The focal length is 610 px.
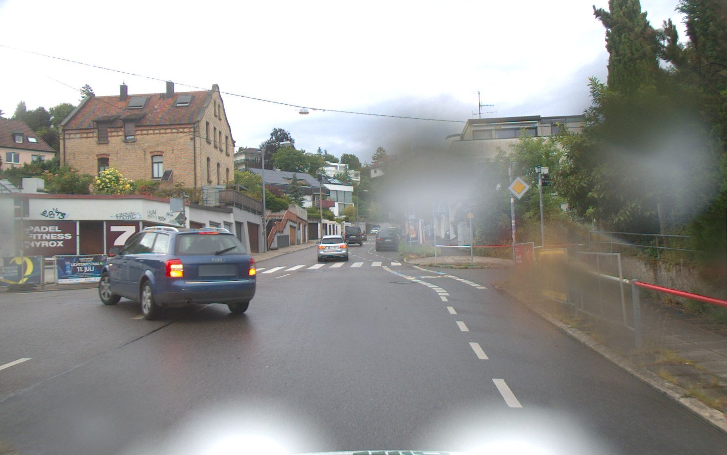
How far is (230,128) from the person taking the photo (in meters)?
60.9

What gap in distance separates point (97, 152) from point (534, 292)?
47438mm

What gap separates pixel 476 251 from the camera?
118ft

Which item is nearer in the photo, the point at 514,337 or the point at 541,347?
the point at 541,347

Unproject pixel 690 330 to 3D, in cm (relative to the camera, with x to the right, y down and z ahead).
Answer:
(438, 139, 833)

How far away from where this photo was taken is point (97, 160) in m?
51.8

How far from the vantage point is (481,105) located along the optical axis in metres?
52.5

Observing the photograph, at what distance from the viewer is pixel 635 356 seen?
710 centimetres

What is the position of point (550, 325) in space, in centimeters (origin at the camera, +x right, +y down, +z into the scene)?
(297, 158, 1004)

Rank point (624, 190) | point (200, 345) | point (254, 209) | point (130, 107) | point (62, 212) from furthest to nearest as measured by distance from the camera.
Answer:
point (130, 107) > point (254, 209) > point (62, 212) > point (624, 190) > point (200, 345)

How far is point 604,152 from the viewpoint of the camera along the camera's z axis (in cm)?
1279

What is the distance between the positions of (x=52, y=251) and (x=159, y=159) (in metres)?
27.9

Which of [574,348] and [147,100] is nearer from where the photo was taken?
[574,348]

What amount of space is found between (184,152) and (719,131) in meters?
46.7

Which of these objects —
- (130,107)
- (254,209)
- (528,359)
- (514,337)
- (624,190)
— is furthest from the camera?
(130,107)

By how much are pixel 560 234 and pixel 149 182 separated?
111ft

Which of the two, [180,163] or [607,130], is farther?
[180,163]

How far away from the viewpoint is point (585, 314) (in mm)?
9923

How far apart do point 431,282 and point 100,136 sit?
142ft

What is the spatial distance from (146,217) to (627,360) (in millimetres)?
24127

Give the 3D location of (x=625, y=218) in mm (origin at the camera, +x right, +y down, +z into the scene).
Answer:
(5103, -109, 12177)

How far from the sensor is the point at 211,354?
735 centimetres

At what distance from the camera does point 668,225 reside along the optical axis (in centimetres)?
1200
